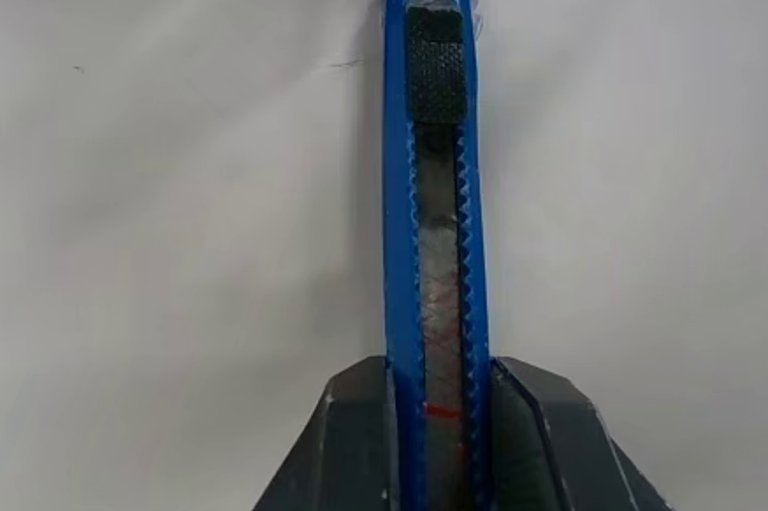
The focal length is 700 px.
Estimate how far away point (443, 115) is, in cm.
10.3
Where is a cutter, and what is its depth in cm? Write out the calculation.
Position in the image: (434, 264)
Edges: (385, 316), (487, 311)
Apparent span = sqrt((487 - 385)**2 + (316 - 311)**2) = 102 px
Actual span ~ 1.4 cm
Distance = focal length * actual span / apparent span = 700 * 1.4 / 102 = 9.6 cm
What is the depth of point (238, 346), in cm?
10.5
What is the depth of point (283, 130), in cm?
11.2
